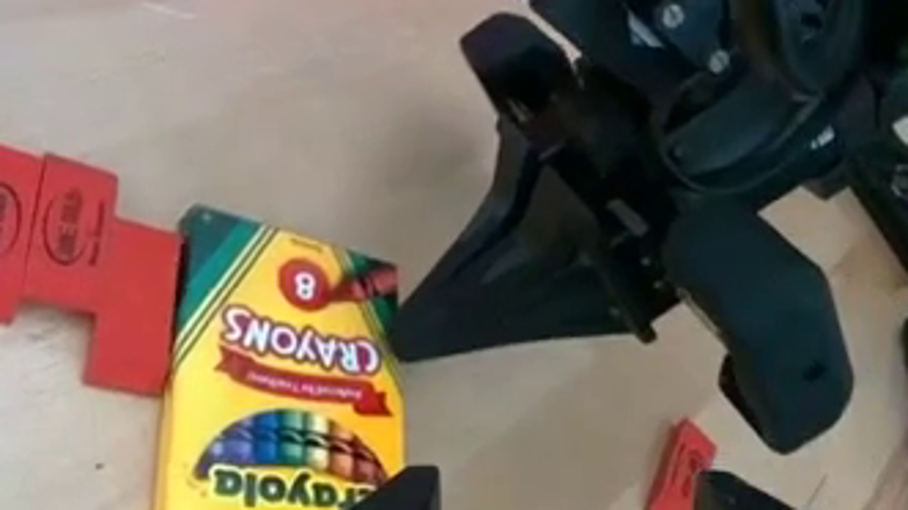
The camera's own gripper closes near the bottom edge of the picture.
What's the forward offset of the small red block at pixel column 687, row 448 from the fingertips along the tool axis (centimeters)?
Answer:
22.9cm
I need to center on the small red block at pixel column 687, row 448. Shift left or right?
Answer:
right
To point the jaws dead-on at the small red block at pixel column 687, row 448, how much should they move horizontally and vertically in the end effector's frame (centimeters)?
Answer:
right 7.3cm / down 10.5cm
